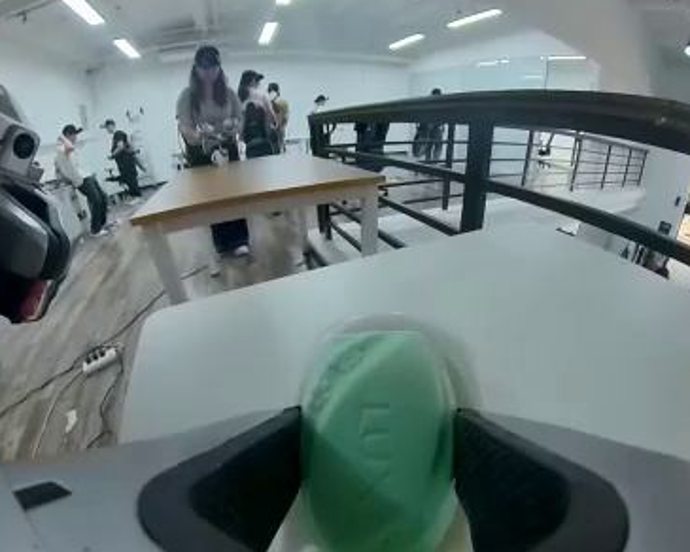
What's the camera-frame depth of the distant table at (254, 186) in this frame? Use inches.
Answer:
36.8 in
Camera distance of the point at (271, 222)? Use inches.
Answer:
123.1 in
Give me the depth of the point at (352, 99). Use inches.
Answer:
219.0 in
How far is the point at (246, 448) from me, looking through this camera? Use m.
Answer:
0.068 m
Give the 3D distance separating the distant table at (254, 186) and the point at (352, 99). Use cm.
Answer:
582.6 cm
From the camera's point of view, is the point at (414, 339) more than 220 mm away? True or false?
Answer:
false
